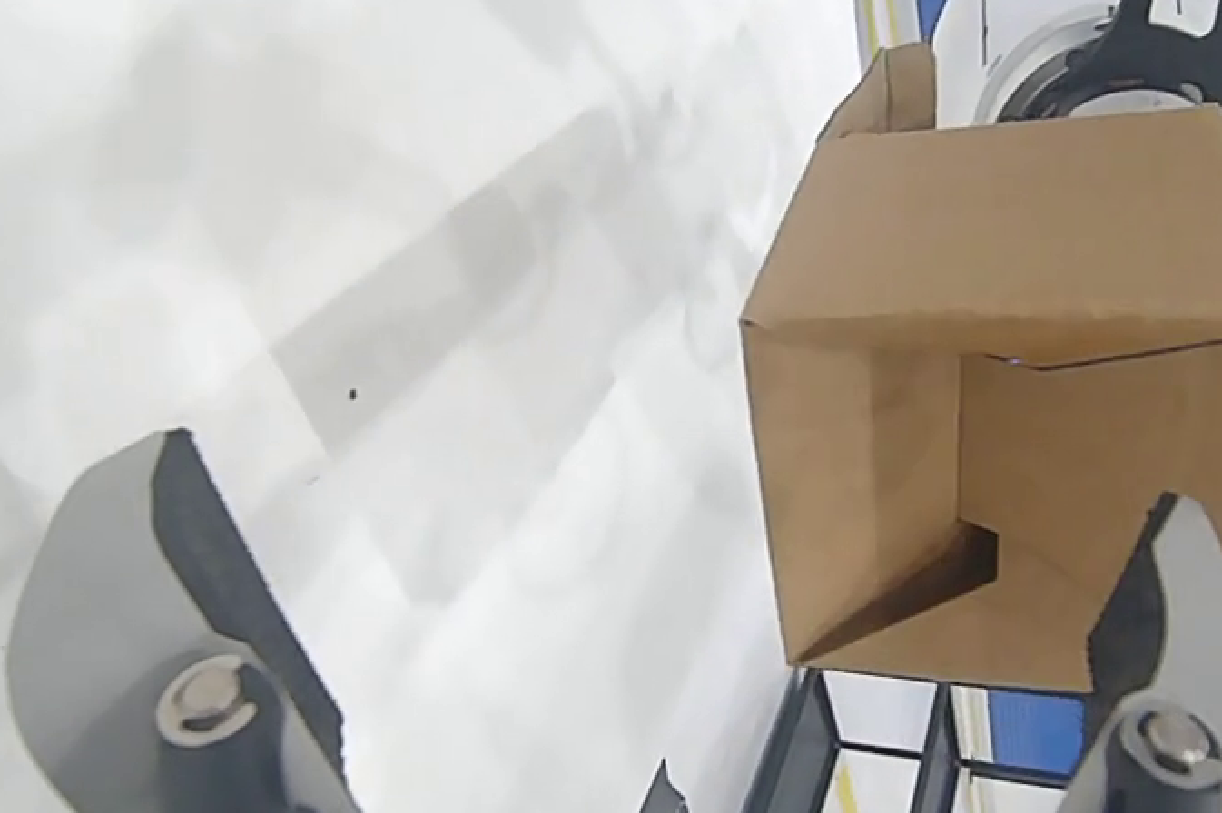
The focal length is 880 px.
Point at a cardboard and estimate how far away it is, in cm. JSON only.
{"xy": [1014, 333], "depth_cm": 12.3}
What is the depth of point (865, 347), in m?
0.143
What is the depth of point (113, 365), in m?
0.156
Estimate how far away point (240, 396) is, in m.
0.182
